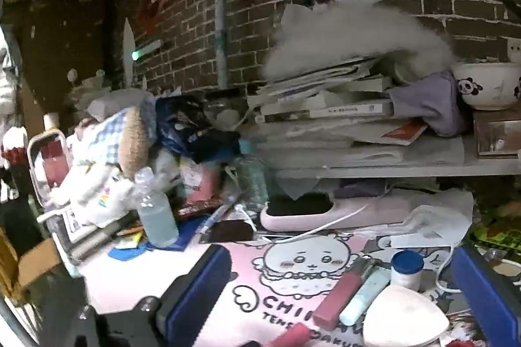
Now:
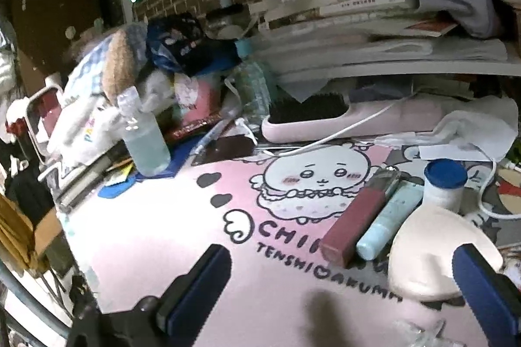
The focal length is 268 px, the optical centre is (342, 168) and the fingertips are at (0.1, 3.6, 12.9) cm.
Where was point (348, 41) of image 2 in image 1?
[334, 145]
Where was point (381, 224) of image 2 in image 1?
[358, 299]
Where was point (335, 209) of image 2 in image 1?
[323, 288]
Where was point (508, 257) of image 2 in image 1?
[456, 321]
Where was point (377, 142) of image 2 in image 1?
[356, 233]
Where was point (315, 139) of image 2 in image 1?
[306, 230]
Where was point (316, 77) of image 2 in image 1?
[307, 176]
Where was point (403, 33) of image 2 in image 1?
[379, 141]
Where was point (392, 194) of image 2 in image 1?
[367, 276]
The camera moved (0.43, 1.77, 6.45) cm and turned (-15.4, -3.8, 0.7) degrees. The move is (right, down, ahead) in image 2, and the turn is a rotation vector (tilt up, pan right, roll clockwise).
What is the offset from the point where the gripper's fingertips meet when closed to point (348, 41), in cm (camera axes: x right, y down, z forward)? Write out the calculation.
Same point in image 1: (334, 145)
Lens distortion: too large to triangulate
Depth by eye ≈ 28.5 cm
Right of the camera ≈ 0.7 cm
Down from the camera ≈ -14.6 cm
Offset = (right, down, depth) − fingertips = (0.7, -14.6, 28.5) − (0.1, 3.6, 12.9) = (0.6, -18.2, 15.6) cm
Between the fingers? no
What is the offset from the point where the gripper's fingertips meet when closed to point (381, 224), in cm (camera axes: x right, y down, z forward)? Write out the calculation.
Same point in image 1: (358, 299)
Lens distortion: too large to triangulate
Depth by eye ≈ 16.9 cm
Right of the camera = (x − centre x) × depth ÷ focal length = (381 − 342) × 16.9 ÷ 268 = 2.5 cm
Down from the camera = (y − centre y) × depth ÷ focal length = (224 − 168) × 16.9 ÷ 268 = 3.5 cm
Offset = (right, down, depth) − fingertips = (2.5, 3.5, 16.9) − (0.1, 3.6, 12.9) = (2.4, -0.1, 4.0) cm
Between the fingers? no
